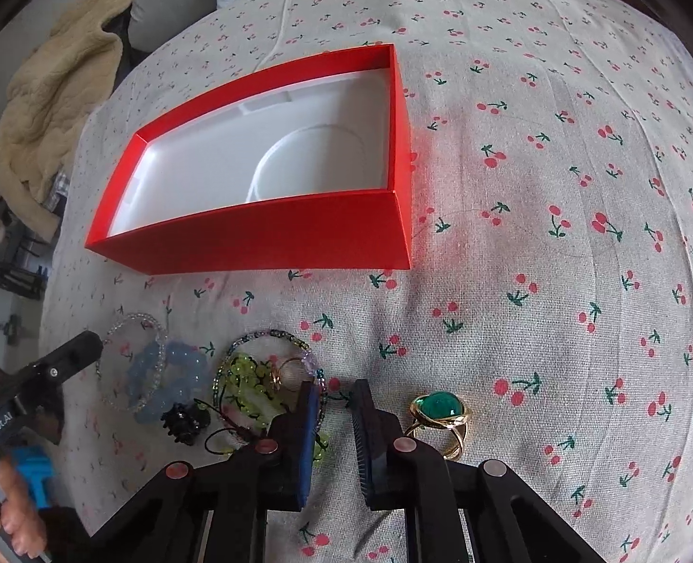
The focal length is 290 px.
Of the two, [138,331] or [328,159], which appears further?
[138,331]

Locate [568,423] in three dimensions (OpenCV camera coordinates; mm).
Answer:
(86, 51, 78)

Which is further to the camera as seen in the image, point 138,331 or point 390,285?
point 138,331

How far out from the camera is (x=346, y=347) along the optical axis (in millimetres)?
118

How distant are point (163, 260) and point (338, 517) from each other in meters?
0.154

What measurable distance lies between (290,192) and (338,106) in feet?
0.159

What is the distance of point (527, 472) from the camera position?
0.256 feet

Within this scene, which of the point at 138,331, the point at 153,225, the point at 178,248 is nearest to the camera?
the point at 153,225

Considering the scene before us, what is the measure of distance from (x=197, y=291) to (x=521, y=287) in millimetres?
160

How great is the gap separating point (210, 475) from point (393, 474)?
0.048 metres

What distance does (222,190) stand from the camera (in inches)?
4.97

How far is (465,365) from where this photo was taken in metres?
0.101

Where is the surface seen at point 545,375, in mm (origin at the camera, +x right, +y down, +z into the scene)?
(76, 33, 88)

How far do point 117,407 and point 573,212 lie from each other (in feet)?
0.989

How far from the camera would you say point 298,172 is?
11.8cm

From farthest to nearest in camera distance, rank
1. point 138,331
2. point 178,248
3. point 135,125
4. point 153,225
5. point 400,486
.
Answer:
1. point 135,125
2. point 138,331
3. point 178,248
4. point 153,225
5. point 400,486

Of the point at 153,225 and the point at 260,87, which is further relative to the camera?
the point at 260,87

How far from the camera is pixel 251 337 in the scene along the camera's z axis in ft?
0.435

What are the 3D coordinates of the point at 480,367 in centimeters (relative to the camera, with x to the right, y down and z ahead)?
(5.1, 3.1, 9.8)

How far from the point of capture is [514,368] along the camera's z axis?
0.307 feet

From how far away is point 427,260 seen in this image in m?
0.121

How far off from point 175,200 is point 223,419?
119 millimetres

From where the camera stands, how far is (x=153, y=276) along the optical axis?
0.554 feet
